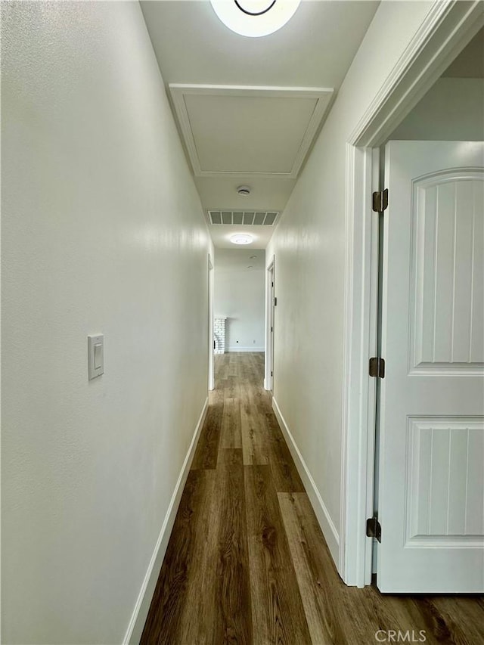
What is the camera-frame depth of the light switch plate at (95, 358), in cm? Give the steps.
Edge pixels: (95, 335), (96, 379)
Physical size parallel to the image plane ≈ 11.8 cm
Apparent size = √((96 − 95)² + (379 − 335)²) = 44 px
Focal length ≈ 280 px
Depth = focal length × physical size ÷ apparent size = 280 × 11.8 ÷ 44 = 75.1 cm
